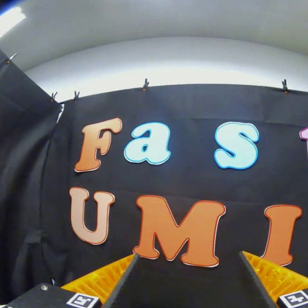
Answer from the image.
Prompt: Tell me which of the spot at pixel [226, 179] and the spot at pixel [81, 243] is more distant from the lens.
Response: spot at pixel [81, 243]

Prompt: how far is the spot at pixel [50, 191] from the spot at pixel [99, 261] in real life
Measure in metres. Leave out the unit.
Response: 0.583

Prompt: Distance, the spot at pixel [226, 179] to the spot at pixel [112, 173] (metres)? Leave out the unit.
Response: 0.542

Prompt: How far from the camera would you say the spot at pixel [50, 191] is (metres)? Leave out the unit.
Response: 1.067

Prompt: What's the difference between how far the spot at pixel [112, 173] is and how far the spot at pixel [193, 172] is from the camera (metres)? Leave out the unit.
Response: 0.165

Prompt: How much distance separates the camera from the spot at pixel [99, 261] (metres)? Leave out the unit.
Response: 0.802

Prompt: Camera distance of the spot at pixel [161, 285] (metres)? Leave out the unit.
Response: 0.593

Prompt: Straight-line distance, the spot at pixel [161, 285] to the spot at pixel [81, 243] (metres)? Leave out the unit.
Response: 0.525

